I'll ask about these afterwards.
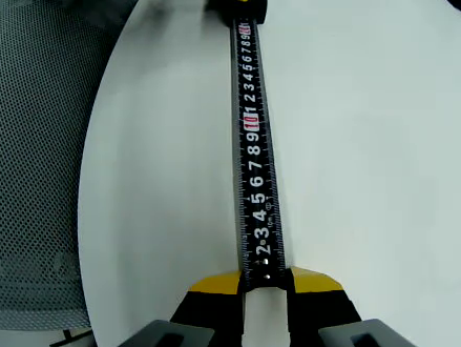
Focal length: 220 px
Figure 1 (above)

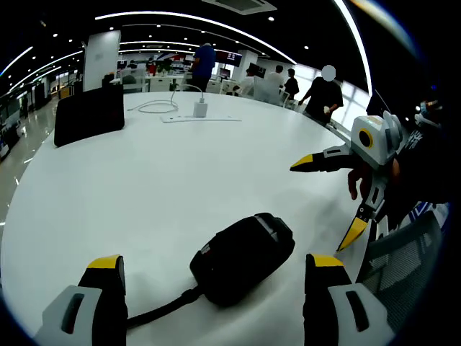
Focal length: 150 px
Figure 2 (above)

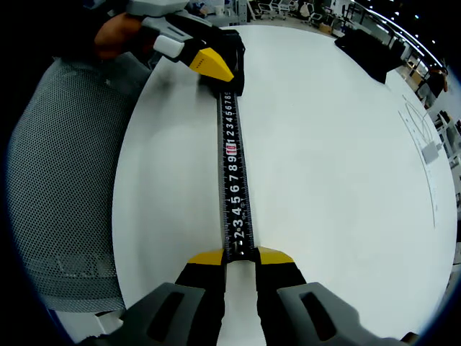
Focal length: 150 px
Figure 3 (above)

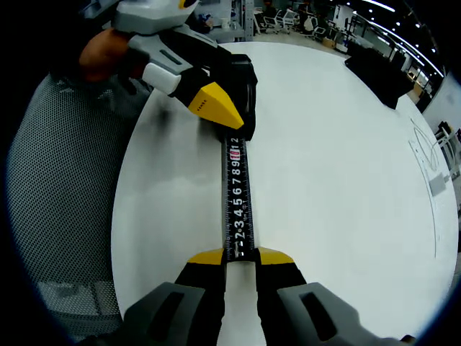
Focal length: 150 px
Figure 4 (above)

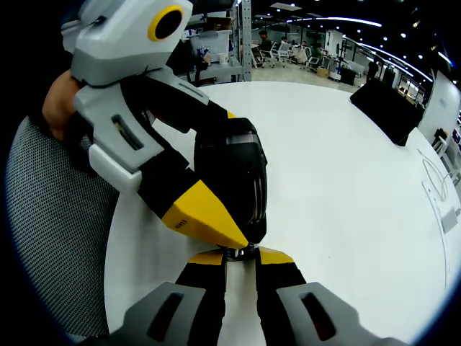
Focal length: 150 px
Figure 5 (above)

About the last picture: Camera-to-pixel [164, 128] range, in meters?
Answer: 0.254
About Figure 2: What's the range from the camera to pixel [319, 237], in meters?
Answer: 0.201
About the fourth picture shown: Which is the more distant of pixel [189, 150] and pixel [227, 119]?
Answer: pixel [189, 150]
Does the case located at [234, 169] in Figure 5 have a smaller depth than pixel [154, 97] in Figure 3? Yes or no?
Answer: Yes
